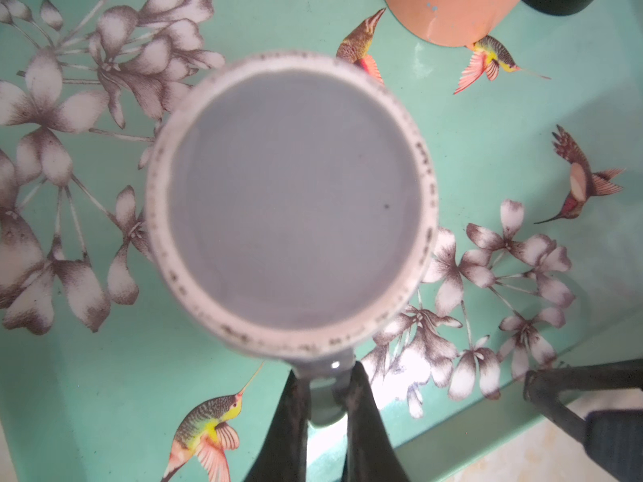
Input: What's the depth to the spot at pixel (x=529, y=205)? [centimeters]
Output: 18 centimeters.
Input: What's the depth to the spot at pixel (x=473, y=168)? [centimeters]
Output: 17 centimeters.
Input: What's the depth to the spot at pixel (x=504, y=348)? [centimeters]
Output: 17 centimeters.
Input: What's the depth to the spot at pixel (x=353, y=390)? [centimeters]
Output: 8 centimeters.
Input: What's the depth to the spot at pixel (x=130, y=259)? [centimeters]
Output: 14 centimeters.
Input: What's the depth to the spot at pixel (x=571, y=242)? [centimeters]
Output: 18 centimeters.
